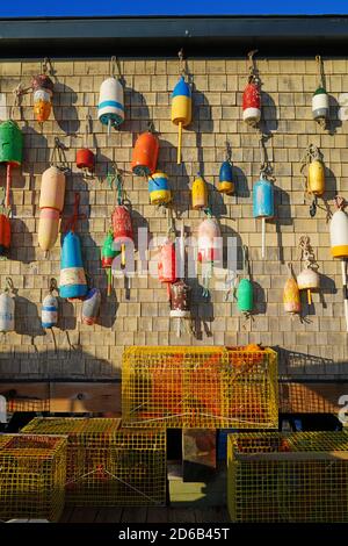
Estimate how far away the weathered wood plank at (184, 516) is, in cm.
387.0
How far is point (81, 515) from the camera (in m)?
3.860
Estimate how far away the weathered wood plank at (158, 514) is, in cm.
387.7
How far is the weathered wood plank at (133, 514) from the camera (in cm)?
386.1
